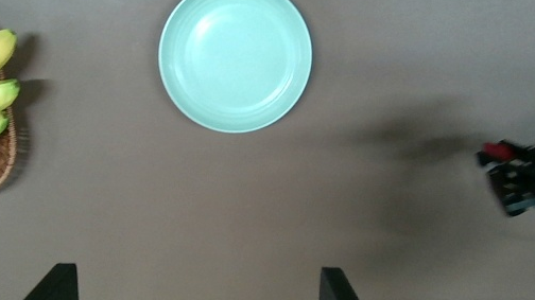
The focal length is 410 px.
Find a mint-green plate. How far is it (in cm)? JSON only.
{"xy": [235, 53], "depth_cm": 55.4}
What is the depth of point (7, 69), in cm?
57.1
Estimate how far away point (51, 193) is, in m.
0.62
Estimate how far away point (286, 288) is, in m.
0.66
